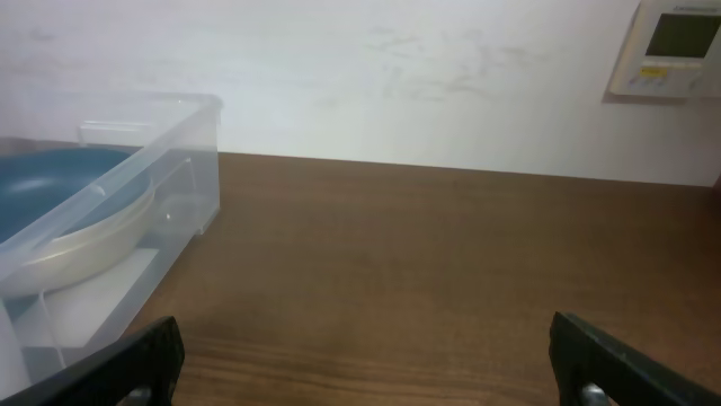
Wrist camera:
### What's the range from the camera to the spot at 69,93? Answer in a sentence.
The spot at 69,93 appears at a camera distance of 422 millimetres.

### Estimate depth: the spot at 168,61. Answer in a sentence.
The range from the camera to the spot at 168,61 is 569 millimetres.

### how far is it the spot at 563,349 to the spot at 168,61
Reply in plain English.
Straight-line distance, the spot at 563,349 to the spot at 168,61: 646 millimetres.

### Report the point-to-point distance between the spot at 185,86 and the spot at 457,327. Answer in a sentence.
The spot at 185,86 and the spot at 457,327 are 540 millimetres apart.

